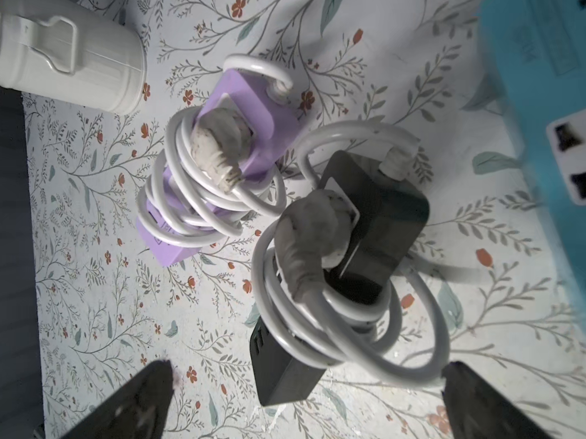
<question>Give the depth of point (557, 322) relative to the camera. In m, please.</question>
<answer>About 0.132 m.</answer>
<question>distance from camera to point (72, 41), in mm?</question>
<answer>About 261 mm from the camera.</answer>
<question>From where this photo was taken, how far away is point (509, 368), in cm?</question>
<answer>14.4 cm or so.</answer>
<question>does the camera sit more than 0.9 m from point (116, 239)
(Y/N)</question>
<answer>N</answer>
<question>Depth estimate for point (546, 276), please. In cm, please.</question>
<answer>It's 13.3 cm away.</answer>
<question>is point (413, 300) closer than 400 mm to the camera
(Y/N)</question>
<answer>Y</answer>
